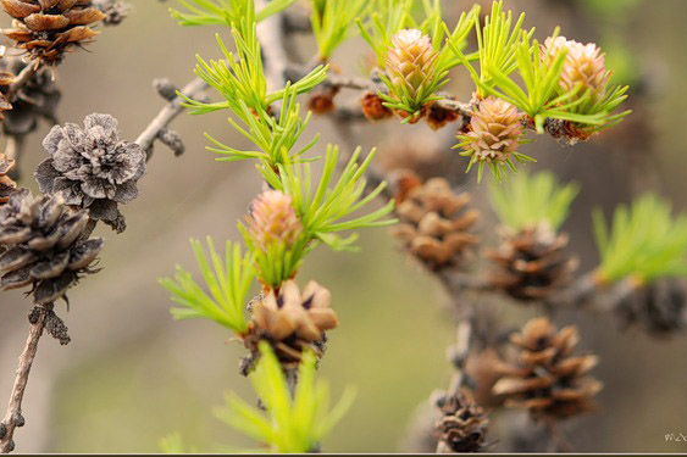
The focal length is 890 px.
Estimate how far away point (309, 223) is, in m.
0.17
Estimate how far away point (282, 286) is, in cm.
17.6
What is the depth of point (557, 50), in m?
0.17
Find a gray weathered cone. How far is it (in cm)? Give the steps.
Pixel: (93, 167)
Endpoints: (53, 128), (129, 201)
Size in the image = sqrt((129 - 53)^2 + (201 - 128)^2) = 105 px
True size ≈ 2.1 cm
Depth = focal length * true size / size in the image = 890 * 2.1 / 105 = 17.8 cm
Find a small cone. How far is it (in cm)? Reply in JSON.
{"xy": [50, 11], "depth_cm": 18.5}
